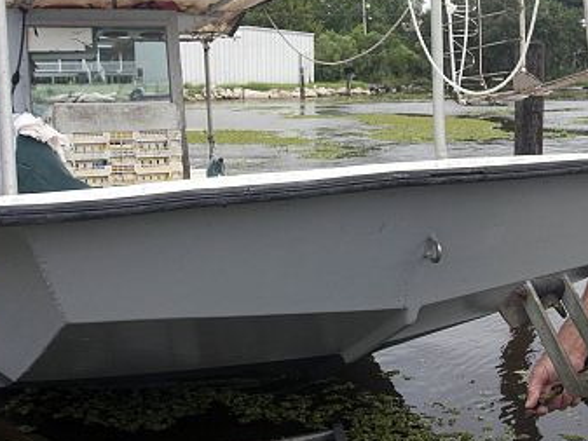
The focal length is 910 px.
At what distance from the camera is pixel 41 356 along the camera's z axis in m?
4.10

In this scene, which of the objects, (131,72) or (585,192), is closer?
(585,192)

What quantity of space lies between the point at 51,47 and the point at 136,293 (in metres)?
3.41

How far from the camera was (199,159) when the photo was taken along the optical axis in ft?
48.1

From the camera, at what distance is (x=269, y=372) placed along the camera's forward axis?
4.60m

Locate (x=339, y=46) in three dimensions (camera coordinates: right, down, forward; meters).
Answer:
(2.12, -8.06, 41.84)

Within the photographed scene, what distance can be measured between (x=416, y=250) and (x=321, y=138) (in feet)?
58.4

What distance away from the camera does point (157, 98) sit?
22.1ft

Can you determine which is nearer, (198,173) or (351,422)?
(351,422)

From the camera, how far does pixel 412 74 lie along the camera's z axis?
47227 millimetres

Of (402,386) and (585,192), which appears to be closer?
(585,192)

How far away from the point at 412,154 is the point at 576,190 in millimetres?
12173

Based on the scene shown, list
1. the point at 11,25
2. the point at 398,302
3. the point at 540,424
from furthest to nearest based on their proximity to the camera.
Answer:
1. the point at 11,25
2. the point at 540,424
3. the point at 398,302

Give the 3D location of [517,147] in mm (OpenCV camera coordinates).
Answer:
(1989, -652, 7910)

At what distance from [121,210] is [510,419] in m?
2.76

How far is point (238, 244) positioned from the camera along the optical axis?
11.7ft

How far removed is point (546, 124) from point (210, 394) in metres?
21.5

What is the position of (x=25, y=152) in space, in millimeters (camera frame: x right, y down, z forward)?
(-1365, -356, 4923)

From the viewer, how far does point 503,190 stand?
12.9 ft

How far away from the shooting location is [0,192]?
4.68 m

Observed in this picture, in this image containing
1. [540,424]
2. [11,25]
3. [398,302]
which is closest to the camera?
[398,302]

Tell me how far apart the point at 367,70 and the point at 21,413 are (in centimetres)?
4485

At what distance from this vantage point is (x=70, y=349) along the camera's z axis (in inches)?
157
